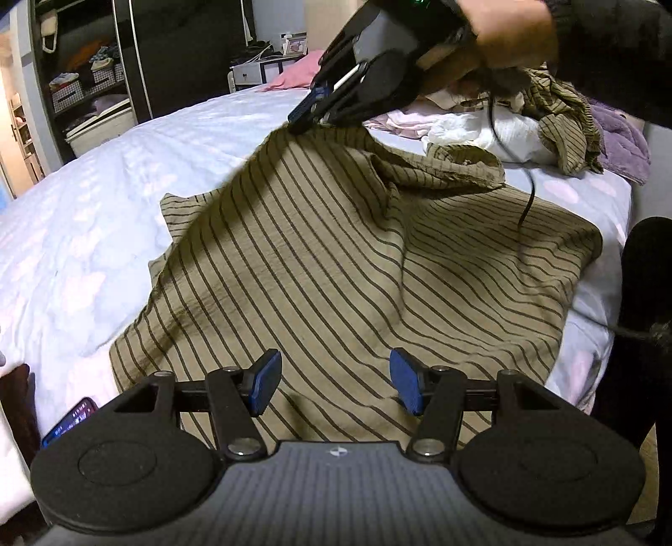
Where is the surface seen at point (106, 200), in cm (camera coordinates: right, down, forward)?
(-48.3, -16.0, 50.0)

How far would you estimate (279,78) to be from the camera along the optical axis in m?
1.247

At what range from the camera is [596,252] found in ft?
0.884

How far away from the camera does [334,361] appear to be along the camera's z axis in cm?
21.3

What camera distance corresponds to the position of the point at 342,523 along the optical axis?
0.132 ft

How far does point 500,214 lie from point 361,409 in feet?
0.903

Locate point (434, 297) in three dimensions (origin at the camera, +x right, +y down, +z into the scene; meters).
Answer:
(0.078, 0.017, 0.250)

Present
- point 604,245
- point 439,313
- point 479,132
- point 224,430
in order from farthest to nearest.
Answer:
point 479,132
point 604,245
point 439,313
point 224,430

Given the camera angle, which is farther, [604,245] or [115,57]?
[115,57]

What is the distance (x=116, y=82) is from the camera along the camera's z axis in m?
1.588

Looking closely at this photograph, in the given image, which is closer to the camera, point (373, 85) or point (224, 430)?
point (224, 430)

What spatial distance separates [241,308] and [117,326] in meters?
0.143

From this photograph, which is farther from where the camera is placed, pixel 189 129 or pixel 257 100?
pixel 257 100

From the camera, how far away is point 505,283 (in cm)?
25.3

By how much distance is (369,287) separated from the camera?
25.0 centimetres

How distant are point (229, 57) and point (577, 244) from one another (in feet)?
8.854

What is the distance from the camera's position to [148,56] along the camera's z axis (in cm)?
155.6

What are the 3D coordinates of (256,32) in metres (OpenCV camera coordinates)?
(-0.682, -2.008, 1.911)

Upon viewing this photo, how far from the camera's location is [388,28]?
0.547 ft

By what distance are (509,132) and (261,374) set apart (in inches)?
21.06

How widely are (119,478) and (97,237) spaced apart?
0.503 metres

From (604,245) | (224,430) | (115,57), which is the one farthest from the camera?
(115,57)

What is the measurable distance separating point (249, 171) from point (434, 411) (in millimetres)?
267
